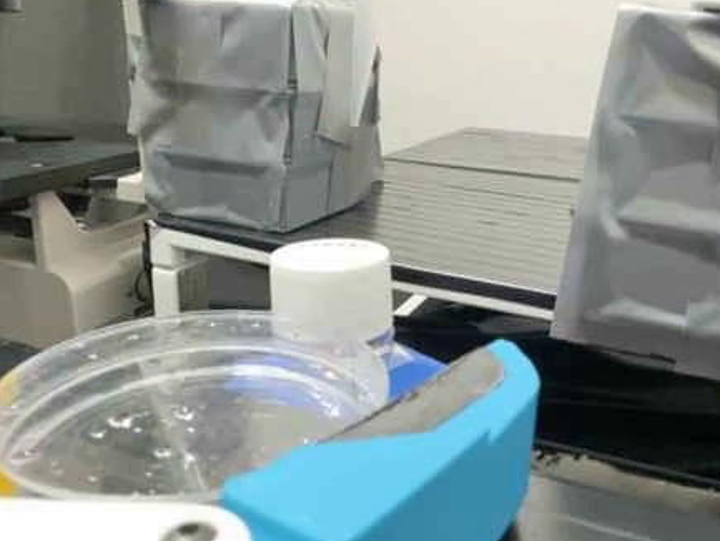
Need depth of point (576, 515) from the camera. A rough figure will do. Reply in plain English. Point (576, 515) is at a depth of 0.17 m.
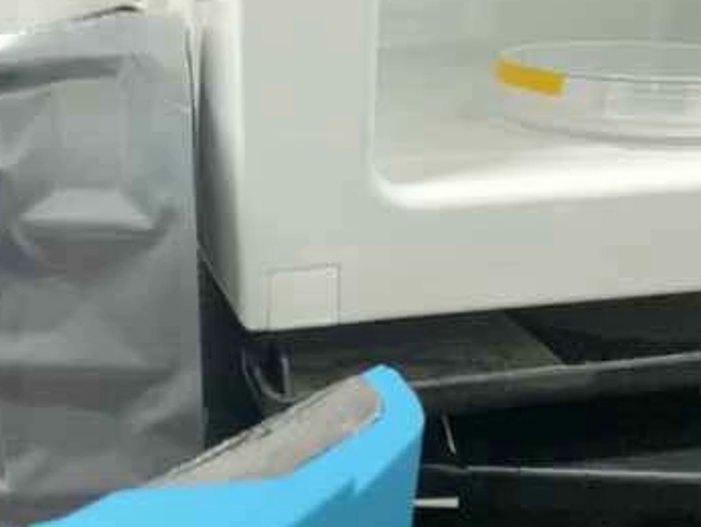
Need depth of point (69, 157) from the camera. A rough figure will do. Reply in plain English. Point (69, 157) is at a depth of 0.19 m.
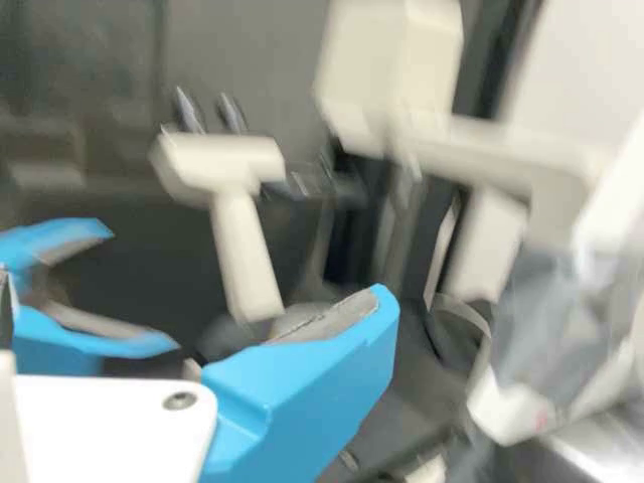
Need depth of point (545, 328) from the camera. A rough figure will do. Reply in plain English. Point (545, 328) is at a depth of 0.21 m.
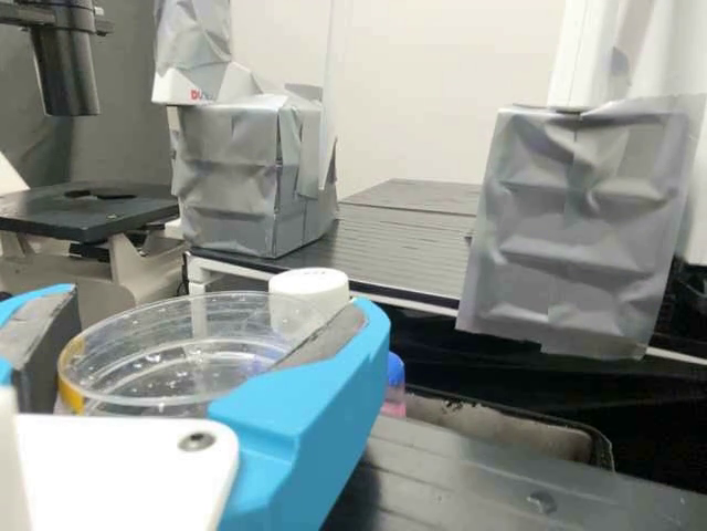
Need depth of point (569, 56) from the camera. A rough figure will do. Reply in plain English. Point (569, 56) is at a depth of 0.23 m.
